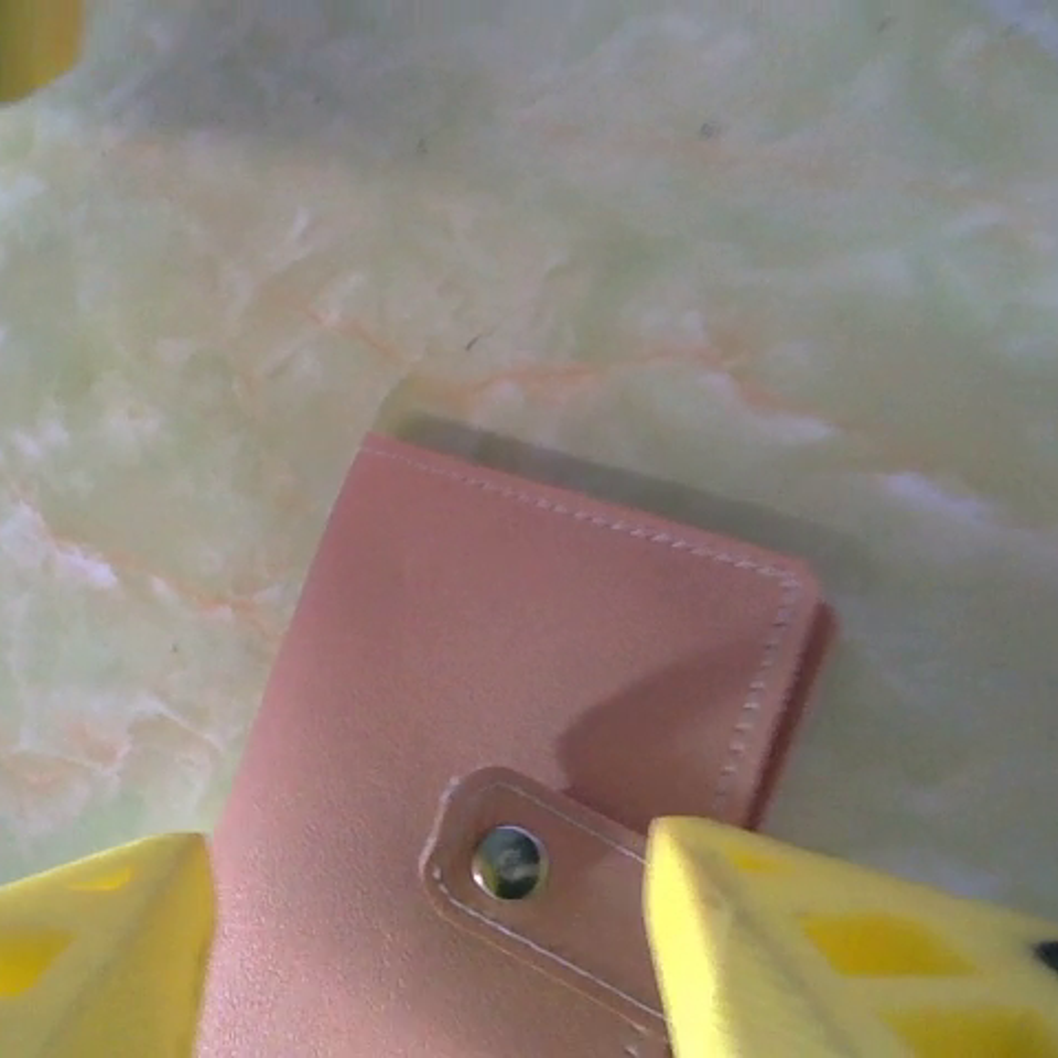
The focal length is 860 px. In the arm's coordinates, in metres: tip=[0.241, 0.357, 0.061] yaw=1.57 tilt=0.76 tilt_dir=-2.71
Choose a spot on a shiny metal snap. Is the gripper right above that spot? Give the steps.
Shiny metal snap: at (510, 860)
Going straight down, the gripper lands at: (501, 840)
Offset right in the image: about 0.001 m
Offset up in the image: about -0.002 m
Image right, in the arm's axes = (cos(yaw), sin(yaw)) = (cos(1.57), sin(1.57)) = (0.001, 1.000)
Image up, in the arm's axes = (-sin(yaw), cos(yaw)) = (-1.000, 0.001)
Move = offset right * image right + offset up * image up = 0.001 * (0.001, 1.000) + (-0.002) * (-1.000, 0.001) = (0.002, 0.001) m
Target = tip + move = (0.241, 0.357) + (0.002, 0.001) = (0.243, 0.358) m
Length of the move = sqrt(0.002^2 + 0.001^2) = 0.002 m
Lined up (within 0.02 m)? 0.002 < 0.02, so yes
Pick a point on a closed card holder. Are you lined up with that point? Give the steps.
Closed card holder: at (552, 662)
Going straight down, the gripper lands at: (501, 840)
Offset right in the image: about 0.007 m
Offset up in the image: about 0.024 m
Image right, in the arm's axes = (cos(yaw), sin(yaw)) = (cos(1.57), sin(1.57)) = (0.001, 1.000)
Image up, in the arm's axes = (-sin(yaw), cos(yaw)) = (-1.000, 0.001)
Move = offset right * image right + offset up * image up = 0.007 * (0.001, 1.000) + 0.024 * (-1.000, 0.001) = (-0.024, 0.007) m
Target = tip + move = (0.241, 0.357) + (-0.024, 0.007) = (0.217, 0.364) m
Length of the move = sqrt((-0.024)^2 + 0.007^2) = 0.025 m
Lined up (within 0.02 m)? 0.025 >= 0.02, so no
